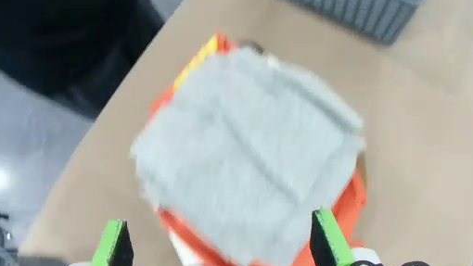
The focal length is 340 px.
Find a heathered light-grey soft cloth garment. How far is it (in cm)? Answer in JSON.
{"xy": [254, 145], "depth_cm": 27.7}
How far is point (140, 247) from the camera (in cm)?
43.3
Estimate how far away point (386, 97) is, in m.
0.437
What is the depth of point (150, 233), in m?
0.437
